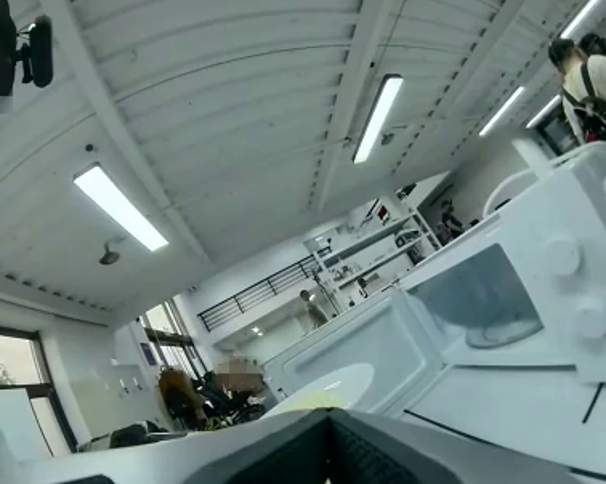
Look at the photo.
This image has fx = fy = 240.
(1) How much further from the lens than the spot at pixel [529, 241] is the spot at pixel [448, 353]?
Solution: 0.24 meters
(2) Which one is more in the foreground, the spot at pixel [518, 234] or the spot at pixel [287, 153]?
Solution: the spot at pixel [518, 234]
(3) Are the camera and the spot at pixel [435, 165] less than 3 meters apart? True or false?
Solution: false
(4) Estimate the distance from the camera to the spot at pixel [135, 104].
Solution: 1.43 meters
